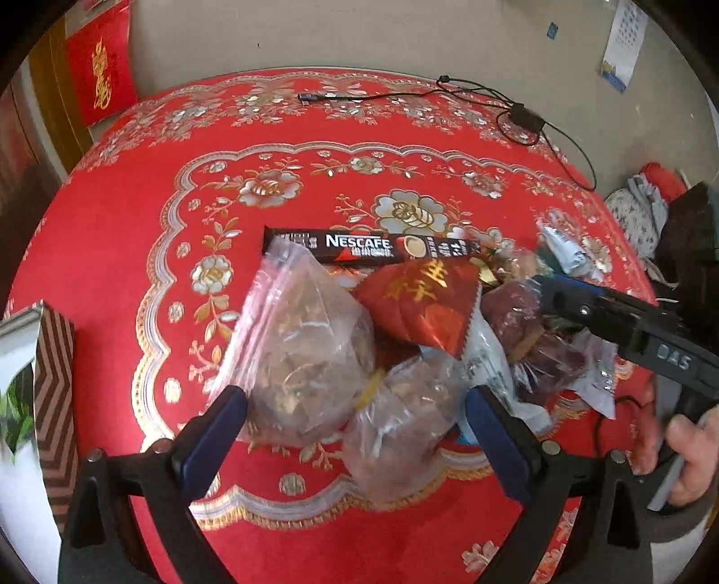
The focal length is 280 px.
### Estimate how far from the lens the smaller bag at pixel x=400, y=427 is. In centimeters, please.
9.7 cm

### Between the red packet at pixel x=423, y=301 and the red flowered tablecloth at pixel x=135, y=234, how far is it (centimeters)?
20.3 cm

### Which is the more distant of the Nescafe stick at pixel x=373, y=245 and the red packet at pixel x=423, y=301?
the Nescafe stick

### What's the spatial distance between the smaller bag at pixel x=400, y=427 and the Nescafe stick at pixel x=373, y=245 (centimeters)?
10.4 cm

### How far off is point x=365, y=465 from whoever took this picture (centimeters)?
9.9 cm

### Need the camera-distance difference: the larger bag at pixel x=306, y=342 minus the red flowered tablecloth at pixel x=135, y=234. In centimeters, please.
-5.1 cm

